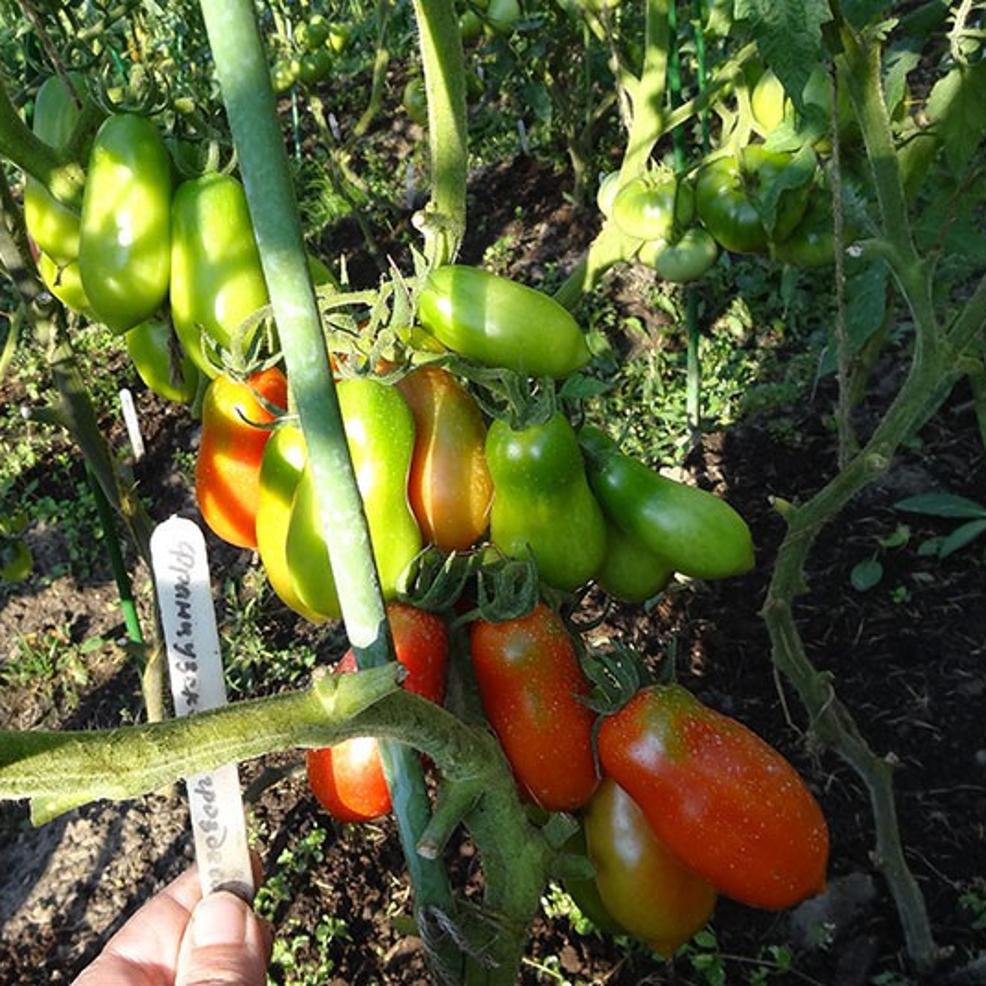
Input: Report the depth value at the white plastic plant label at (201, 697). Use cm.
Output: 53.7
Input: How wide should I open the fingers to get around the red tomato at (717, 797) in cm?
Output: 4.5
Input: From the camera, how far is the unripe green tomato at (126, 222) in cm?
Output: 49.4
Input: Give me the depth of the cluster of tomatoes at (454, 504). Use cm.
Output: 50.3
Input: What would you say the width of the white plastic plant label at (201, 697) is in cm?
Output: 1.6
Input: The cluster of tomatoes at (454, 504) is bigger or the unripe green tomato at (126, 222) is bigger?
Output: cluster of tomatoes
